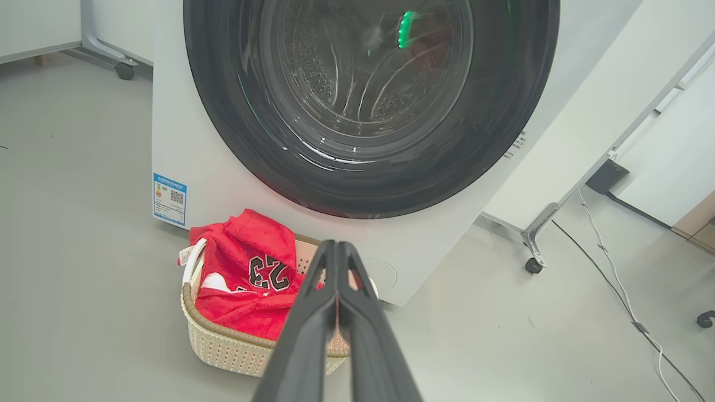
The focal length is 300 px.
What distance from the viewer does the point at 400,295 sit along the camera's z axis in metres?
0.676

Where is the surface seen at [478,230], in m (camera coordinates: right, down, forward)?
(0.512, 0.129, 1.303)

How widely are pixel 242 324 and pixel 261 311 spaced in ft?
0.122

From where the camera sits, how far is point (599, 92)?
0.980 m

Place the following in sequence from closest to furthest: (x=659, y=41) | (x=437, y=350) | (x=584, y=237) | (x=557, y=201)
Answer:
(x=437, y=350), (x=659, y=41), (x=557, y=201), (x=584, y=237)

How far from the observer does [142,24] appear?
3.372 feet

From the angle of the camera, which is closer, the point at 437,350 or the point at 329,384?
the point at 329,384

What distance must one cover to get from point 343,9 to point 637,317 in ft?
5.490

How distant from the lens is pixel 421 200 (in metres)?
0.495

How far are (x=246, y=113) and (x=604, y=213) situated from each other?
3.114 metres

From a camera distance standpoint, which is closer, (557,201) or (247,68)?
(247,68)

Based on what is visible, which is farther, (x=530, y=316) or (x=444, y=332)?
(x=530, y=316)

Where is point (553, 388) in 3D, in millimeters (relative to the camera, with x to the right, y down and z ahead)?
(498, 475, 739)

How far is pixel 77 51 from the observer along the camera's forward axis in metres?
1.080

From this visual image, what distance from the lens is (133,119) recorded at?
91.5 centimetres

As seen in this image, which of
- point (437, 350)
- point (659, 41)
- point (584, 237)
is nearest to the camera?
point (437, 350)

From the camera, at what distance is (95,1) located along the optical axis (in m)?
0.989

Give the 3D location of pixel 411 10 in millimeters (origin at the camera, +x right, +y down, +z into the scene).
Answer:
(73, -258, 426)

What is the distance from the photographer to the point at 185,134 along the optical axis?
20.07 inches

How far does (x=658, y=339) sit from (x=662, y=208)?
273.1cm

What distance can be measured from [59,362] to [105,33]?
1.183m

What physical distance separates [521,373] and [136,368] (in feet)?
2.705

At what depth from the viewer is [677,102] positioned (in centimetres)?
267.6
